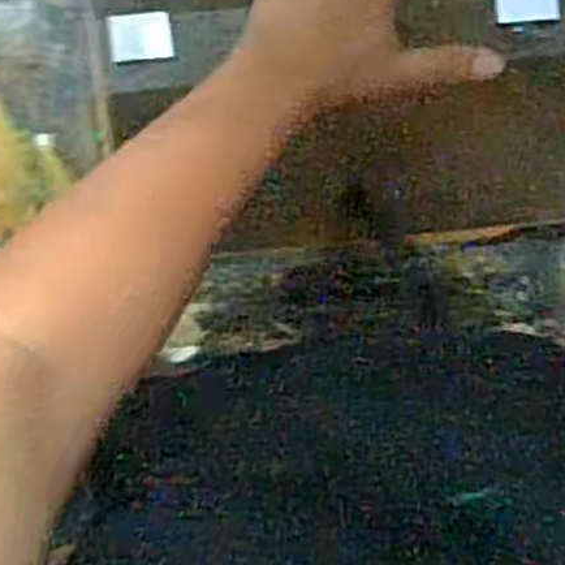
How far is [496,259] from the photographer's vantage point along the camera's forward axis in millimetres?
629

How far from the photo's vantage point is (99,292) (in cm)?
42.2

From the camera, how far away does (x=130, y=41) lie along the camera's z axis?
60.4 cm

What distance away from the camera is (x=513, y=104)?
608 millimetres

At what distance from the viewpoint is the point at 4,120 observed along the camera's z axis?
62.9 centimetres

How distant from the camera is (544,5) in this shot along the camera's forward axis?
57.3 cm

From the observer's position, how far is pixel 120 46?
0.605 meters

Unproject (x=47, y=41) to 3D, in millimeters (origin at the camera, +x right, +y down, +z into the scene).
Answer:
(-156, -161, 614)

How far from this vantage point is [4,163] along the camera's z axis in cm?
63.7

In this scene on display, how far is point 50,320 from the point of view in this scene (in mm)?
401
